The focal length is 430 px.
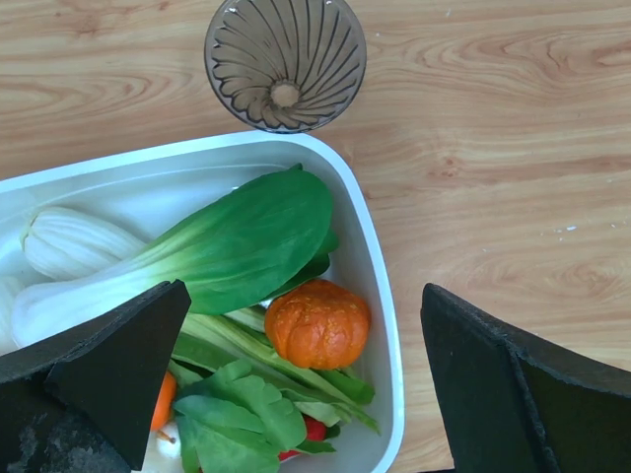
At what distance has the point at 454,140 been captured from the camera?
0.379 metres

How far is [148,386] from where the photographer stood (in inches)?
4.63

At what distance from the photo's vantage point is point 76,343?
0.087m

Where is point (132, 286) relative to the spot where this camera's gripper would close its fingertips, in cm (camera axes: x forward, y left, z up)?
(13.8, 11.9, -1.5)

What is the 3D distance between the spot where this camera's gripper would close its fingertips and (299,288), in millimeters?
177

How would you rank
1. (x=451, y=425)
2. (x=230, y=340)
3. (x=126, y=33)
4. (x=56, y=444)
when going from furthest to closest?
(x=126, y=33) > (x=230, y=340) > (x=451, y=425) > (x=56, y=444)

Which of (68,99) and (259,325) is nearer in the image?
(259,325)

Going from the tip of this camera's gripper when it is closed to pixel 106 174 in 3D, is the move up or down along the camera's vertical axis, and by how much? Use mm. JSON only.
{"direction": "up", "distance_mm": 64}

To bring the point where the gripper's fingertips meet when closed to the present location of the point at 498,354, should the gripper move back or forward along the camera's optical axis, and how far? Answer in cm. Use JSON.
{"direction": "back", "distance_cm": 5.8}

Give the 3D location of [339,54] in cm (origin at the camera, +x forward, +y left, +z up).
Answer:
(31.0, -1.7, 13.2)

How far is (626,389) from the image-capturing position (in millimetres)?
64

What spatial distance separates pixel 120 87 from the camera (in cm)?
36.6

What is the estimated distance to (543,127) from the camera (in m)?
0.382

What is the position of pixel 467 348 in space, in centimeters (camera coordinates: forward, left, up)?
(10.8, -3.8, -2.8)

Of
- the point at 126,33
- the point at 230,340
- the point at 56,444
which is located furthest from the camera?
the point at 126,33

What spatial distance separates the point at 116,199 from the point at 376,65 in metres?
0.251

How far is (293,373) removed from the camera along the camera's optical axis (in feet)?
1.100

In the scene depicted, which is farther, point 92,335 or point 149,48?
point 149,48

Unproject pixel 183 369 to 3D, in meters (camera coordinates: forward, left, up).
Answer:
(0.311, 0.098, -0.098)

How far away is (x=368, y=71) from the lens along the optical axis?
37.4 centimetres

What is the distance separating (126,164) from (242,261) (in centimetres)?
10.4

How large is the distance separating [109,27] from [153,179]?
14.7cm

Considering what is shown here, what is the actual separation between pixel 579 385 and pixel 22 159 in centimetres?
43.2

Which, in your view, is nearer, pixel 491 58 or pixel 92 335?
pixel 92 335

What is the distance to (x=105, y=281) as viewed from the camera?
28.7cm

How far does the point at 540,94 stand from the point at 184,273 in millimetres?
338

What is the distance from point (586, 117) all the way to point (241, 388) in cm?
37.1
